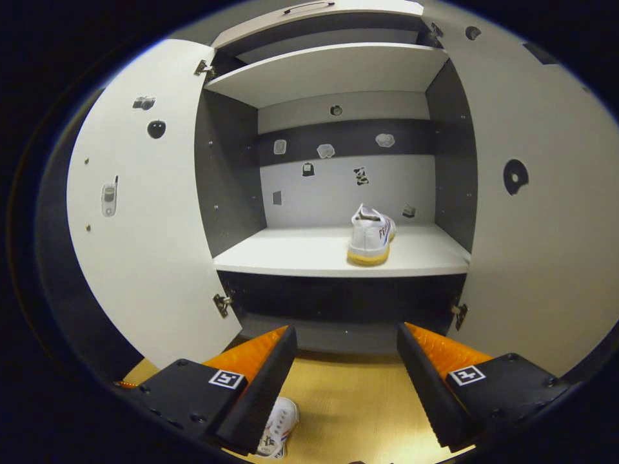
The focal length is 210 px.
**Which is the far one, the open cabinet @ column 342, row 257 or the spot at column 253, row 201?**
The spot at column 253, row 201.

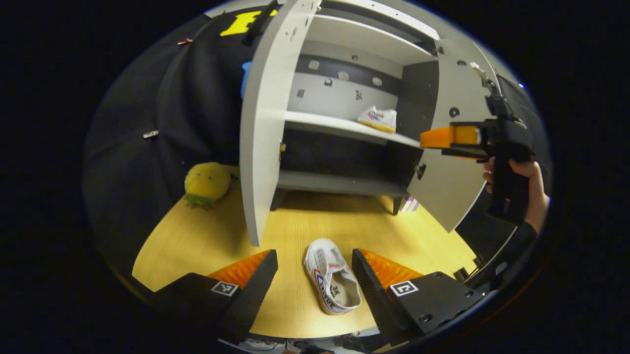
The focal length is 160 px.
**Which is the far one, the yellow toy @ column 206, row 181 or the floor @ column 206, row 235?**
The yellow toy.

